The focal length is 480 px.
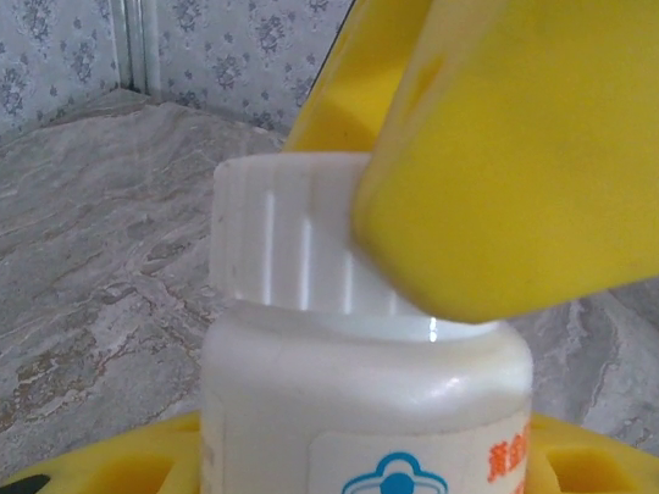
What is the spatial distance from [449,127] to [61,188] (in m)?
0.496

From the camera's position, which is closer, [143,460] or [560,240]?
[560,240]

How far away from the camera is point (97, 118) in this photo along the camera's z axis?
57.2 cm

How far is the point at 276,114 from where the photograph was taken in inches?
27.09

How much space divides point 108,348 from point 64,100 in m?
0.402

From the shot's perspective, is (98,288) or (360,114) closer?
(360,114)

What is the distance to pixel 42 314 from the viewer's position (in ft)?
1.125

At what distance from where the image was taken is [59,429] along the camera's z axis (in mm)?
281

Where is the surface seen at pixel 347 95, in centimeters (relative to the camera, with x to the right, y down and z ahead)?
(0.3, -2.4, 7.6)

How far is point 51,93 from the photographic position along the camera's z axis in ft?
1.875

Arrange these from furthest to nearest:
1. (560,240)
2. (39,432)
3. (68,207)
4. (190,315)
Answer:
(68,207), (190,315), (39,432), (560,240)

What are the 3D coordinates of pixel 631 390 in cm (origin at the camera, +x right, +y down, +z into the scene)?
(24.5, 11.7, 37.5)

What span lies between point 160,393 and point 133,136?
0.349m

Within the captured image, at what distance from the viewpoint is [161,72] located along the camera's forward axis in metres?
0.701

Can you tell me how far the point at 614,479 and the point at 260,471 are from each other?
1.85 inches

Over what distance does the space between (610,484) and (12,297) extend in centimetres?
39.2

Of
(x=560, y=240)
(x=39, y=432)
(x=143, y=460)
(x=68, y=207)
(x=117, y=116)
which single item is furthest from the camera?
(x=117, y=116)

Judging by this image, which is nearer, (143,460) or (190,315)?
(143,460)

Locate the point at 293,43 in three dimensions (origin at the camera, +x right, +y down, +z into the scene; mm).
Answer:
(-47, -265, 625)

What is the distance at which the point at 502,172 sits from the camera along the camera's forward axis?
0.133 feet

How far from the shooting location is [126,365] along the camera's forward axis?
12.67 inches

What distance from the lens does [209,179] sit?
51.0 cm

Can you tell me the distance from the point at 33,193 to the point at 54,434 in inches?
10.03
